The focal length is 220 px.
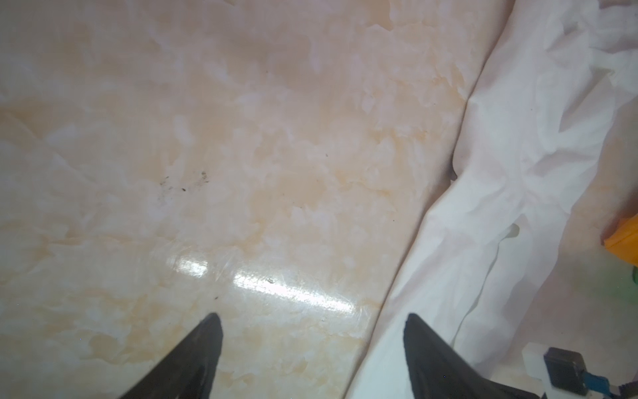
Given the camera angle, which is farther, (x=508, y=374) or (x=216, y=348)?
(x=508, y=374)

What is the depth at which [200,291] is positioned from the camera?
225 millimetres

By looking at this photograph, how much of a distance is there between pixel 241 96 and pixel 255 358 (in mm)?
261

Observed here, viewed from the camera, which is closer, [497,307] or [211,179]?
[211,179]

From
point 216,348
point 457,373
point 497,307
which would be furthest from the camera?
point 497,307

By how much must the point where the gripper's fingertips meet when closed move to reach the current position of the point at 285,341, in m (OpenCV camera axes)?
(-0.030, 0.103, 0.165)

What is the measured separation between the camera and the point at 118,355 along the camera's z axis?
0.712 feet

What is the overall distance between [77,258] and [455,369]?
0.28m

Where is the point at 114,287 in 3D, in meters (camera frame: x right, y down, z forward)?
(-0.182, 0.076, 0.205)

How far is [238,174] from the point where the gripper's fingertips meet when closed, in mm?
157

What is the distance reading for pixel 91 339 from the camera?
0.685ft

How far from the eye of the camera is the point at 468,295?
31.7cm

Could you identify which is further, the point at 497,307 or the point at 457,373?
the point at 497,307

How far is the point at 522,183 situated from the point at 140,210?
0.45 meters

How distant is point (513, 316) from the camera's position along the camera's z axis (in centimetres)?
35.0

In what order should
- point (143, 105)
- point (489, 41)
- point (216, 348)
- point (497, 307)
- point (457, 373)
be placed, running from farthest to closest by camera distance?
point (497, 307) → point (489, 41) → point (143, 105) → point (216, 348) → point (457, 373)

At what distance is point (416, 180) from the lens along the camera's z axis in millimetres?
262

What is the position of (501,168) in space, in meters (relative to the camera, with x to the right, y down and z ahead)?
(0.246, -0.038, 0.290)

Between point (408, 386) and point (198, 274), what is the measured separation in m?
0.33

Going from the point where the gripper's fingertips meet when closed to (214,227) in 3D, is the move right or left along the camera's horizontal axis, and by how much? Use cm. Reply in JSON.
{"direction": "left", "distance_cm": 9.4}

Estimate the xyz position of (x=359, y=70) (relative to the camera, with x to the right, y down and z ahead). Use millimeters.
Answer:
(48, -121, 224)

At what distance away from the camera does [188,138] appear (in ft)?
0.65

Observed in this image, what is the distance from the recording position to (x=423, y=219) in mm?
275

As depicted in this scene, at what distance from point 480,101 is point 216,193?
312 millimetres

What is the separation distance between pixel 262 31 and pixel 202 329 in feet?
0.71

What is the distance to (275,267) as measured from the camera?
0.787 feet

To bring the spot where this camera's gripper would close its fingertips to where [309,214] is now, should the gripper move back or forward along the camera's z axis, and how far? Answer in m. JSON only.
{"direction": "forward", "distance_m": 0.144}
